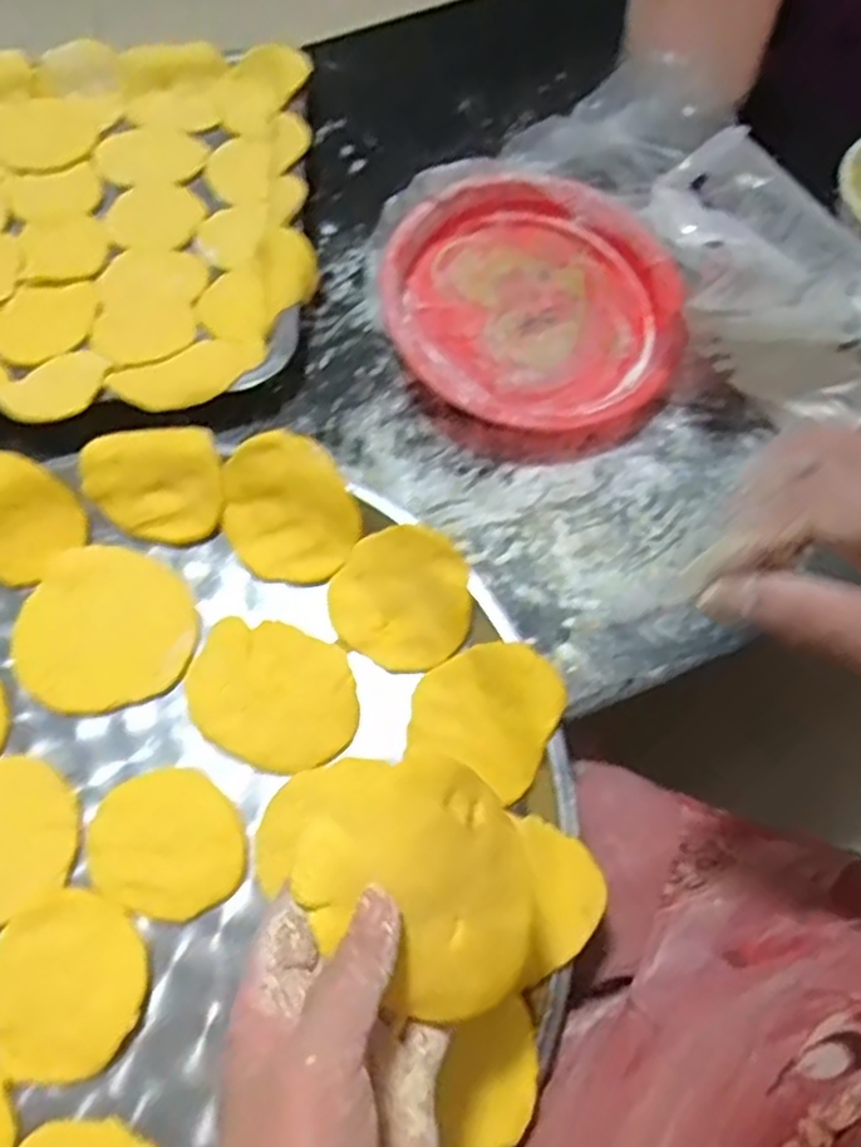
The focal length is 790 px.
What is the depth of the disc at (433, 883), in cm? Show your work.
Edge pixels: (411, 758), (411, 1018)
True size ≈ 9.2 cm
Size in the image = 1018 - 758 = 260 px
Depth = focal length * true size / size in the image = 790 * 9.2 / 260 = 28.0 cm
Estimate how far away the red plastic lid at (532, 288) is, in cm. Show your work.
Edge pixels: (380, 304), (684, 304)
True size ≈ 19.7 cm
Size in the image = 684 - 380 = 304 px
Depth = focal length * true size / size in the image = 790 * 19.7 / 304 = 51.2 cm
